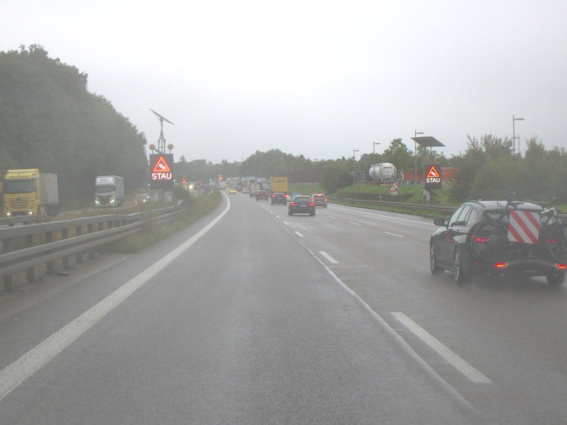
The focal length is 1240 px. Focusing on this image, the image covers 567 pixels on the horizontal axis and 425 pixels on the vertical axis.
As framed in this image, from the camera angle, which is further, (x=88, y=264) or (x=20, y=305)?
(x=88, y=264)

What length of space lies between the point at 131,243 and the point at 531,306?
1624cm

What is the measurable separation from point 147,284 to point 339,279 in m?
3.60

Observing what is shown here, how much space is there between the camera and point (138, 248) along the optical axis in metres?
32.2

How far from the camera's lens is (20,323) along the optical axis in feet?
49.2

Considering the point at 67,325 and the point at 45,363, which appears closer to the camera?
the point at 45,363

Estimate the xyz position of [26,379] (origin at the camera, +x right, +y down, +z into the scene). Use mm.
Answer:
(-2139, 1384, 10267)

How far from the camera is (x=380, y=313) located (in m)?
16.2

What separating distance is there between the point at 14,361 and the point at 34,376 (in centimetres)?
94

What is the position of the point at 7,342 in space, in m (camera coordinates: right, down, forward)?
(-2.87, 1.34, 12.82)

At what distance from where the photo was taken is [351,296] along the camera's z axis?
18.9 meters

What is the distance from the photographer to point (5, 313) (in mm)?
16055

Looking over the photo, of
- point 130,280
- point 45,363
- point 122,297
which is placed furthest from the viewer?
point 130,280

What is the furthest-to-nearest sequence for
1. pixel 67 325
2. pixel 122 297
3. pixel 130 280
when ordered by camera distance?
pixel 130 280, pixel 122 297, pixel 67 325

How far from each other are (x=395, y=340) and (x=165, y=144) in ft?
196

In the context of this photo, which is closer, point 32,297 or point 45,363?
point 45,363

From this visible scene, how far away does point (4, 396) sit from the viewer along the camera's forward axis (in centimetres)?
937

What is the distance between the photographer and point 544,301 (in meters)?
16.5

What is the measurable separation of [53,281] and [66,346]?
31.4 ft

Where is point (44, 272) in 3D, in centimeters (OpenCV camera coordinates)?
(-412, 103, 2123)

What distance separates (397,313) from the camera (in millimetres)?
16224

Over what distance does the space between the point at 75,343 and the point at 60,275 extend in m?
10.2

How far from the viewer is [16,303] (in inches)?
687
